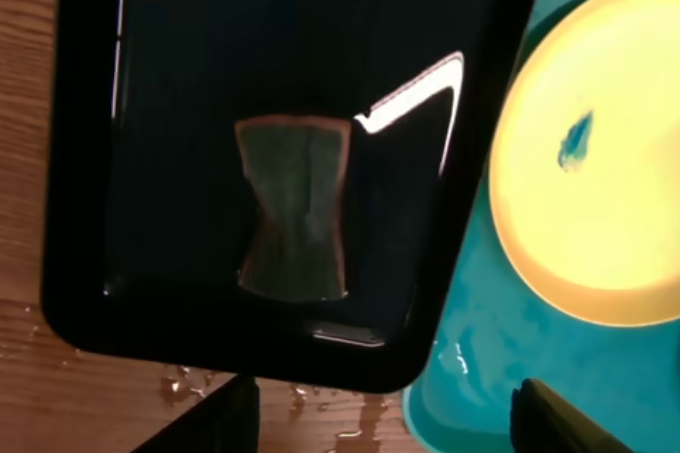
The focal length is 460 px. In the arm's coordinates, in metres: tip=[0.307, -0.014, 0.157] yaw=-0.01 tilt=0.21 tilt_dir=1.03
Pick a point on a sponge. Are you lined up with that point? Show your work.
Sponge: pixel (292, 206)
Going straight down, the gripper lands at: (355, 217)
Offset right in the image ≈ -0.031 m
Offset up in the image ≈ 0.012 m
Image right, in the arm's axes = (cos(yaw), sin(yaw)) = (cos(-0.01), sin(-0.01)) = (1.000, -0.010)
Image up, in the arm's axes = (-sin(yaw), cos(yaw)) = (0.010, 1.000)
Move = offset right × image right + offset up × image up = -0.031 × (1.000, -0.010) + 0.012 × (0.010, 1.000) = (-0.031, 0.012) m
New position = tip + move = (0.307, -0.014) + (-0.031, 0.012) = (0.276, -0.002) m
Length of the move = √((-0.031)² + 0.012²) = 0.033 m
Lined up (within 0.02 m)? 0.033 ≥ 0.02, so no
